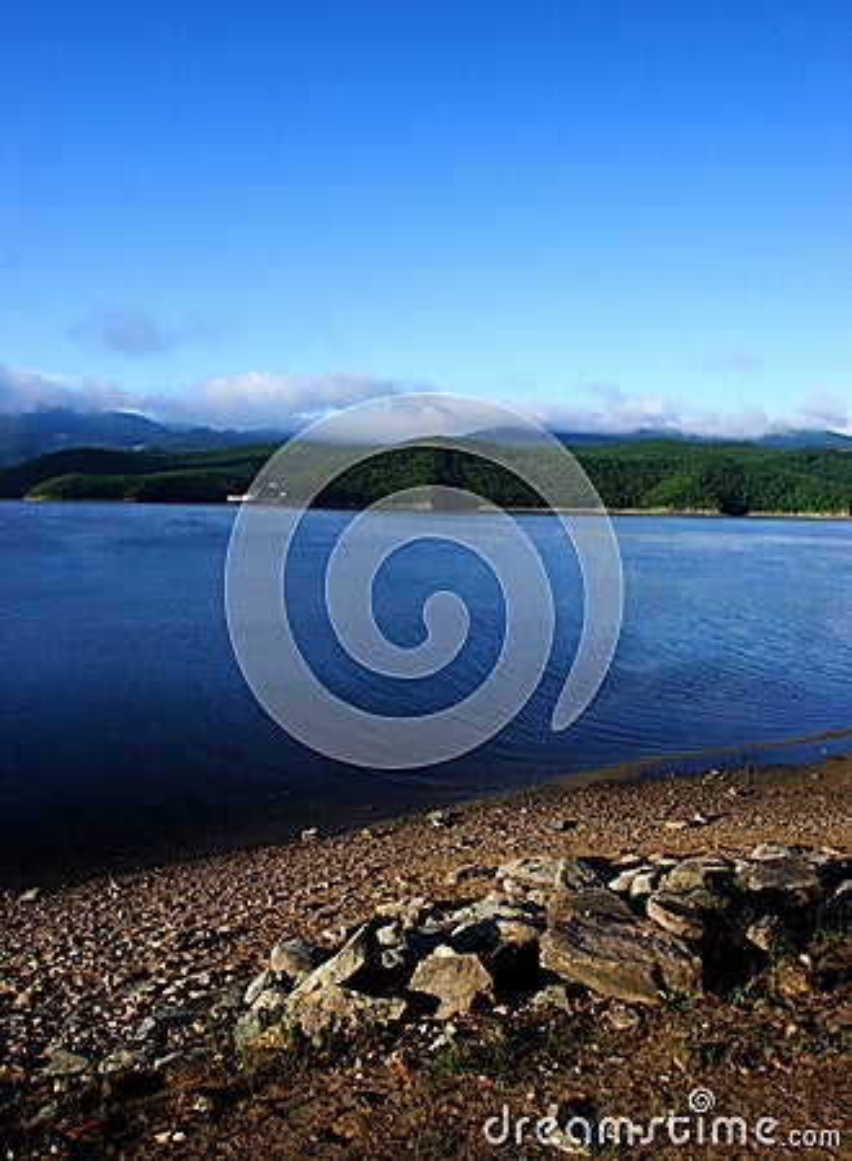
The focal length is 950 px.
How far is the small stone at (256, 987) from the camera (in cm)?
714.5
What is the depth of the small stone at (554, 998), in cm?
625.2
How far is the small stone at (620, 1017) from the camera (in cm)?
597.7
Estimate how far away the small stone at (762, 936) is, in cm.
702.5
